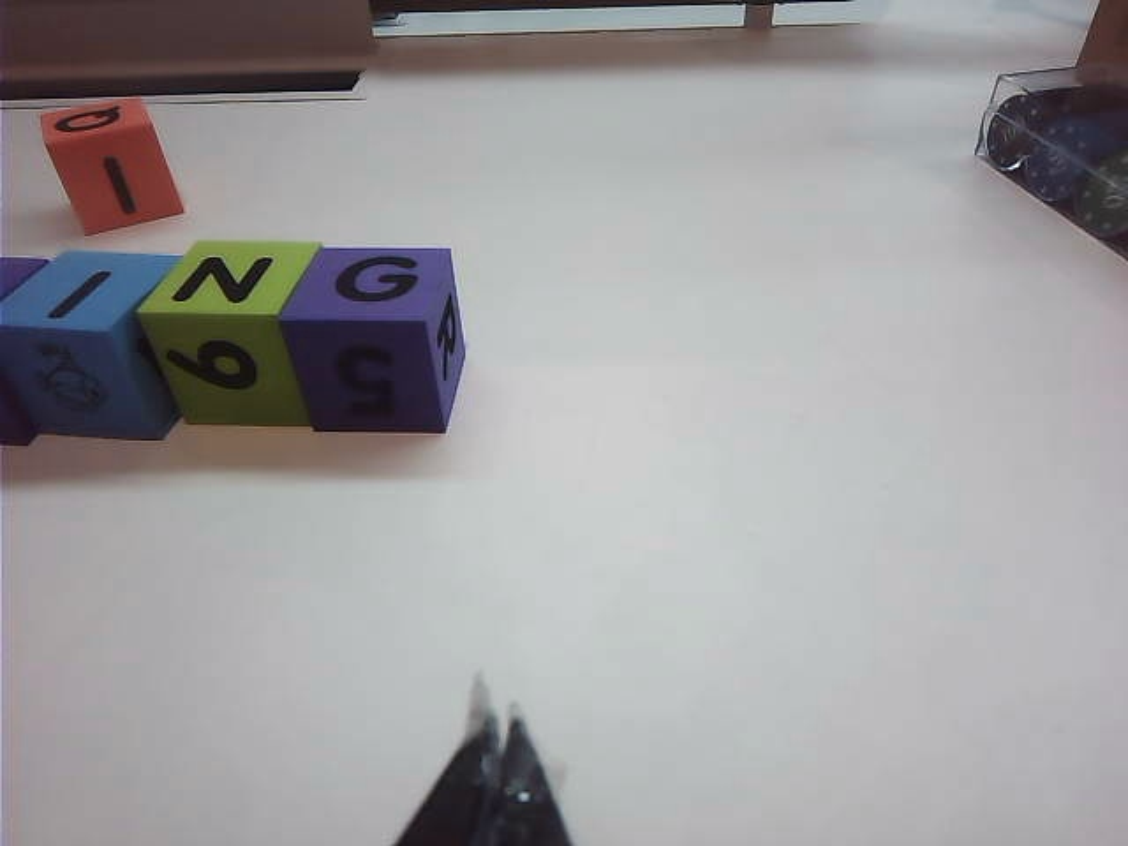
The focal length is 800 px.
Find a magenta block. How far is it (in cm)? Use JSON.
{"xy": [371, 316], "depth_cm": 27.0}
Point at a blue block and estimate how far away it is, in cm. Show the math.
Pixel: (83, 374)
Endpoints: (89, 252), (89, 436)
Span in pixels = 436 - 252 = 184 px
True span: about 6.9 cm
Depth = focal length * true span / span in pixels = 800 * 6.9 / 184 = 30.0 cm
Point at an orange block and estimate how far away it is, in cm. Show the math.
Pixel: (103, 145)
Endpoints: (88, 105), (131, 222)
Span in pixels = sqrt((131 - 88)^2 + (222 - 105)^2) = 125 px
True span: about 6.4 cm
Depth = focal length * true span / span in pixels = 800 * 6.4 / 125 = 41.0 cm
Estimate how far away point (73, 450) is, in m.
0.299
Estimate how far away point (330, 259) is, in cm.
30.0
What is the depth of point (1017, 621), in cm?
23.2
